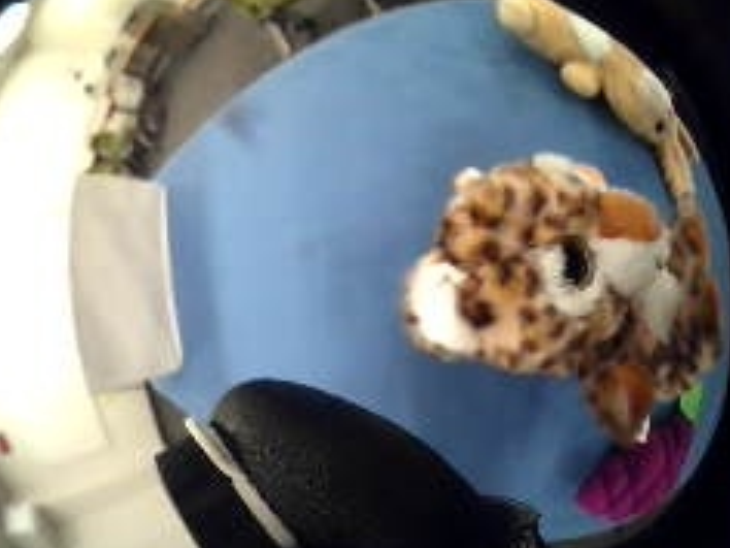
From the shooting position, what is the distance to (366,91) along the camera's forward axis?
173 millimetres

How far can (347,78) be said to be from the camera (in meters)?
0.18

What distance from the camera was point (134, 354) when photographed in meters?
0.22

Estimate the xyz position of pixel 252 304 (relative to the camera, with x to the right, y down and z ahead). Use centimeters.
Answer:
(-11.2, 3.2, 22.3)

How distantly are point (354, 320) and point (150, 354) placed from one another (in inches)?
12.20

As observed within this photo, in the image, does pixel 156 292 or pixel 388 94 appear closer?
pixel 388 94

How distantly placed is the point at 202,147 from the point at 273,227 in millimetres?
193

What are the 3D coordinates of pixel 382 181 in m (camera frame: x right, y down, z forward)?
(0.015, -0.067, 0.173)

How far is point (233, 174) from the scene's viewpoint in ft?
0.75

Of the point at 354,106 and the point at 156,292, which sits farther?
the point at 156,292

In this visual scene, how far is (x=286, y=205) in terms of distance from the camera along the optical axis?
204 mm

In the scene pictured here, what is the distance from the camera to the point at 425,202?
0.535ft

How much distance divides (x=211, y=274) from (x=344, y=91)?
24.4 centimetres

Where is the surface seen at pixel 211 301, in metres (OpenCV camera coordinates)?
(-0.182, 0.035, 0.249)

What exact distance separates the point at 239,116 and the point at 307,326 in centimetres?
25.5

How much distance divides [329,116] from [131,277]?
33.9cm

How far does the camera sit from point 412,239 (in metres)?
0.17

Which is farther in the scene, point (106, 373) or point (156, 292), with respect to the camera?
point (156, 292)

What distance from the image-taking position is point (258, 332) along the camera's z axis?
220mm

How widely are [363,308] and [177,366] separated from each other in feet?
1.04

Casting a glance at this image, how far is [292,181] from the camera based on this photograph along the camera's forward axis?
7.93 inches
